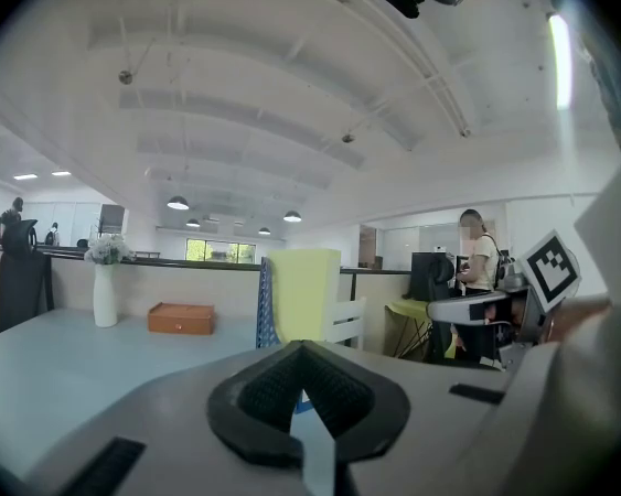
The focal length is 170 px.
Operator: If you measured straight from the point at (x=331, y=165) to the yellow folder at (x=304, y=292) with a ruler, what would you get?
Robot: 173.8 inches
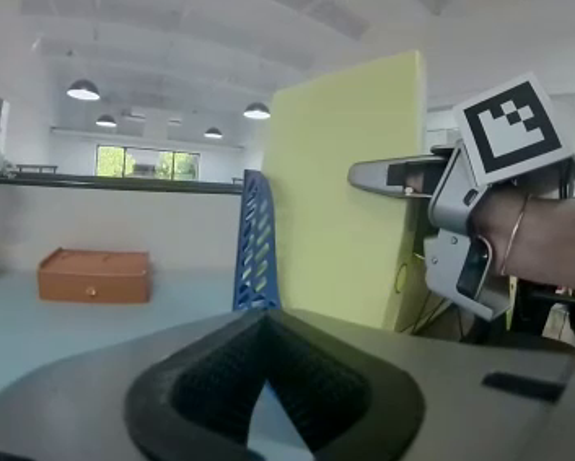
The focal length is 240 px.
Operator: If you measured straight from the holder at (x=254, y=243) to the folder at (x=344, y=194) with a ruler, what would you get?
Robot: 6.2 inches
